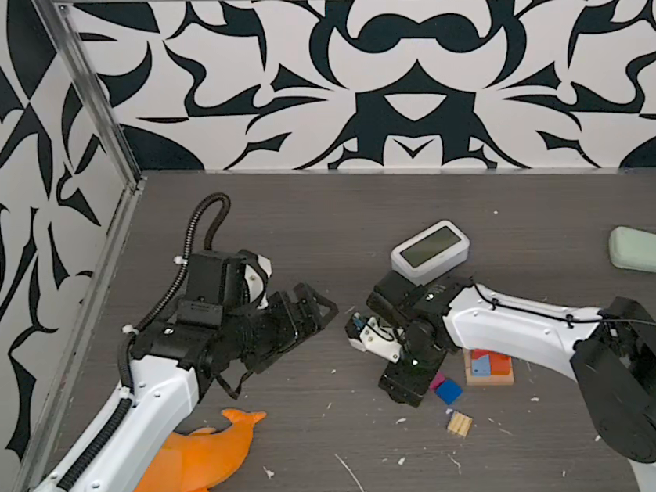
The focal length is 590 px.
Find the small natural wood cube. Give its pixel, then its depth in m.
(459, 424), 0.883 m
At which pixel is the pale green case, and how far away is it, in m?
(644, 249), 1.083 m
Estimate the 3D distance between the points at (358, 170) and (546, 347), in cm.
76.5
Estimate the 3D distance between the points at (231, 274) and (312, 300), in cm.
12.4
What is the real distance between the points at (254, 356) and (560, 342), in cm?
35.9
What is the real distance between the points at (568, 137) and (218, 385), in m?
0.867
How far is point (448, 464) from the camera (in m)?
0.863
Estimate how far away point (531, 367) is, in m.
0.958
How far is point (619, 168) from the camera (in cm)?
127.9
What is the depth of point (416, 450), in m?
0.872
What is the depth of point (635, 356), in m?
0.590
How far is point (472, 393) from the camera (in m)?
0.931
